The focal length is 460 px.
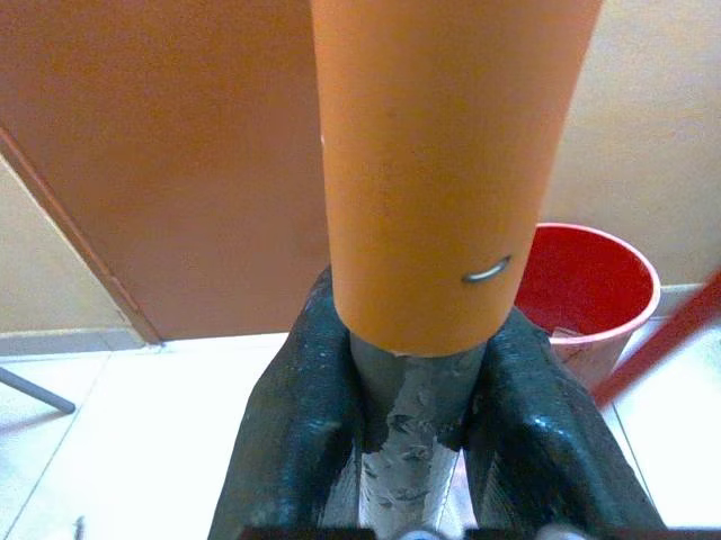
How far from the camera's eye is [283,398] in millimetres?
60

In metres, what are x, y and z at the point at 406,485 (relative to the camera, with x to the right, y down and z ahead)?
(0.007, 0.039, 0.084)

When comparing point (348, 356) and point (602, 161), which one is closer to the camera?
point (348, 356)

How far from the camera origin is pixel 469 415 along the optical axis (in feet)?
0.24

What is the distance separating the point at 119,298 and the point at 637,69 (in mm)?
1048

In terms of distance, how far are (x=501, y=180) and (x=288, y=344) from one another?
38 mm

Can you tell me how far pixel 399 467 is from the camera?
7.9cm

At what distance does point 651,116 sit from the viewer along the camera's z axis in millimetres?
685

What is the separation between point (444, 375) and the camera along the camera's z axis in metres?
0.06

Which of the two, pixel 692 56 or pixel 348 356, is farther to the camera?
pixel 692 56

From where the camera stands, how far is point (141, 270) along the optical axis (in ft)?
3.13

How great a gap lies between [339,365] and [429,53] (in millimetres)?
42

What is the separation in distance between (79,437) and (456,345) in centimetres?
112.7

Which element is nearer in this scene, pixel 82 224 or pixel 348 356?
pixel 348 356

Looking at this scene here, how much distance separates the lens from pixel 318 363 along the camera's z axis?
64mm

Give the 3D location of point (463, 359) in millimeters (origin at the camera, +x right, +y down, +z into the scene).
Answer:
(13, 12, 63)

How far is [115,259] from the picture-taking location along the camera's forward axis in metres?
0.94

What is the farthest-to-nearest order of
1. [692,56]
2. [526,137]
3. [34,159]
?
[34,159]
[692,56]
[526,137]

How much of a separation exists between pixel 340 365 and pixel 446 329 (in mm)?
17

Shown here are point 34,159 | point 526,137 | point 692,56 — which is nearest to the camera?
point 526,137

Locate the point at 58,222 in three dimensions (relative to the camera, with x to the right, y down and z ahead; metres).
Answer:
(-0.594, -0.093, 0.872)

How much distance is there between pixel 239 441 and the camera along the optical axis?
60mm

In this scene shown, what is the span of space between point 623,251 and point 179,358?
942mm
